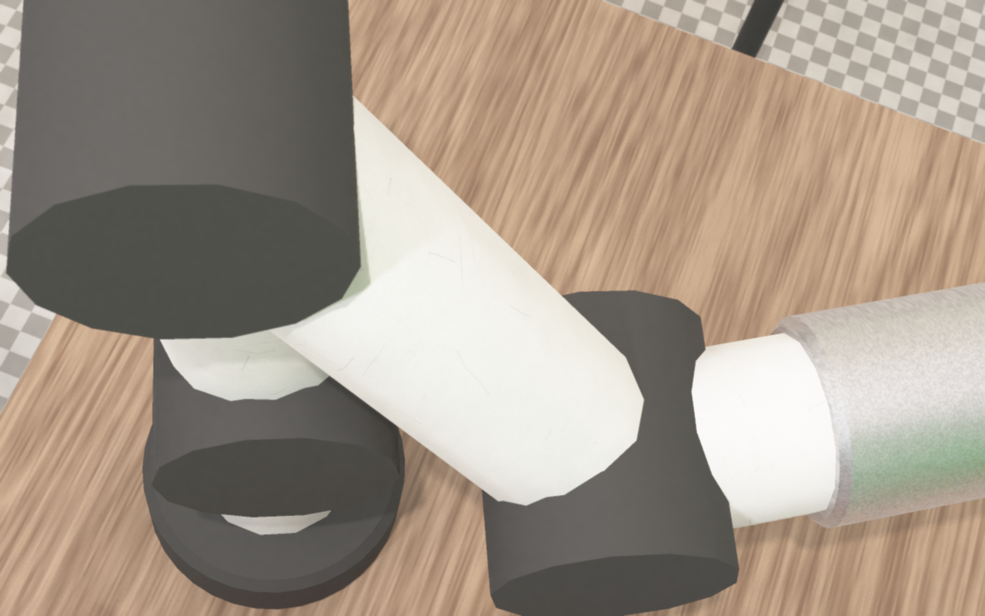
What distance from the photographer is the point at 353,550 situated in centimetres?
58.4

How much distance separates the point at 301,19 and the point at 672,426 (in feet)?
0.61

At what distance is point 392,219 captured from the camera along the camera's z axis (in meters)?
0.37

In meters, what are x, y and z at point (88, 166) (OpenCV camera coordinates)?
(-0.085, -0.030, 0.311)

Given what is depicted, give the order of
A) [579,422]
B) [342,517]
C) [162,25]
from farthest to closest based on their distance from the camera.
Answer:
1. [342,517]
2. [579,422]
3. [162,25]

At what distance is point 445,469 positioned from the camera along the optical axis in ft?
2.10

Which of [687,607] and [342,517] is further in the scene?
[687,607]

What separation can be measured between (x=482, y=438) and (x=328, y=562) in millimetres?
181

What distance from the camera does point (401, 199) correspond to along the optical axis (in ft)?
1.23

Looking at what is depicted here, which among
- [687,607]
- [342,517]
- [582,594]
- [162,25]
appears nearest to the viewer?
[162,25]

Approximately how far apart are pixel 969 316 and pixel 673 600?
0.445 ft

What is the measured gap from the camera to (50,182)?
314 mm

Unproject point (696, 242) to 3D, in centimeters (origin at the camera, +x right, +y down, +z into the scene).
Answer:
(9.7, -3.1, 70.6)

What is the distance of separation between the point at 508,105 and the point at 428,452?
0.18 m

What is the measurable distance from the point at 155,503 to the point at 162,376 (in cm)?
12.5

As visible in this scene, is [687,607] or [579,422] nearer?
[579,422]

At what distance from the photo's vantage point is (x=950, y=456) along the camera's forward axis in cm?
47.5

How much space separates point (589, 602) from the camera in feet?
1.60

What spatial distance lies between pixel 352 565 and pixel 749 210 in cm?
26.8

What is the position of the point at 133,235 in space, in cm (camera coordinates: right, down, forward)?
(-7.9, -1.6, 32.5)

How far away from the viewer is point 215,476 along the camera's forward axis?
0.47 m

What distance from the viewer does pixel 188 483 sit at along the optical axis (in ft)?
1.57

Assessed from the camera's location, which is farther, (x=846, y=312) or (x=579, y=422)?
(x=846, y=312)
